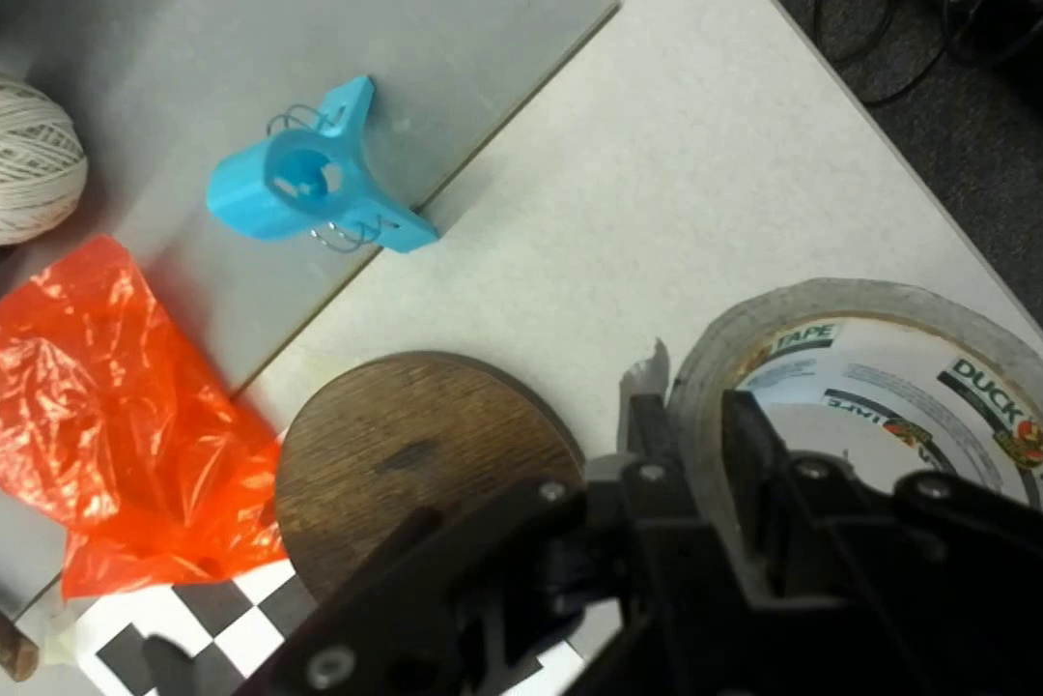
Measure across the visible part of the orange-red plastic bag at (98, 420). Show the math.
True span ≈ 18.4 cm
Endpoints: (4, 298), (221, 581)
Span in the image = sqrt((221 - 4)^2 + (581 - 298)^2) = 357 px
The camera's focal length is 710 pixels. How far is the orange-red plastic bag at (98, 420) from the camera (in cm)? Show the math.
Depth = focal length * true span / span in the image = 710 * 18.4 / 357 = 36.6 cm
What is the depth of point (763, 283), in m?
0.303
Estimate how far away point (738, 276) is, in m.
0.304
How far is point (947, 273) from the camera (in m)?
0.284
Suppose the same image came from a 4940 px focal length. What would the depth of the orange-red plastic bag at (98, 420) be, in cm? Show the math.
Depth = focal length * true span / span in the image = 4940 * 18.4 / 357 = 254.6 cm
